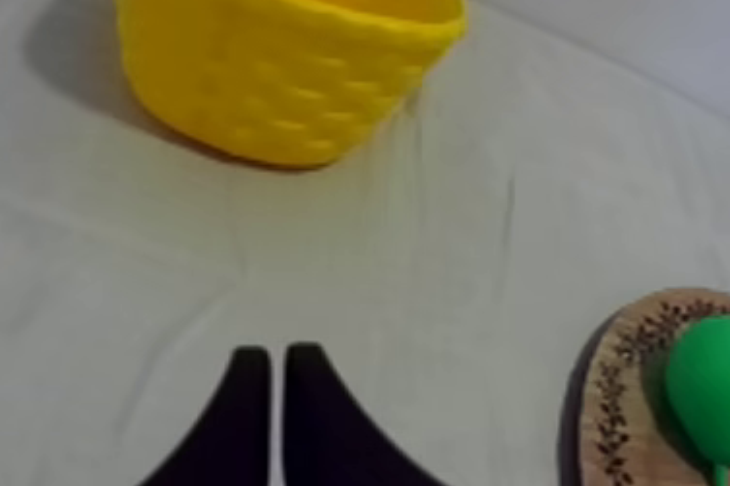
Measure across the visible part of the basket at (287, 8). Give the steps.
True span ≈ 18.9 cm
Edge pixels: (117, 20), (465, 20)
Span in the image = 465 − 117 = 348 px
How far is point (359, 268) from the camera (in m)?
0.410
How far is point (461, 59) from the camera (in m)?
0.605
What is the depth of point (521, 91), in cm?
59.6
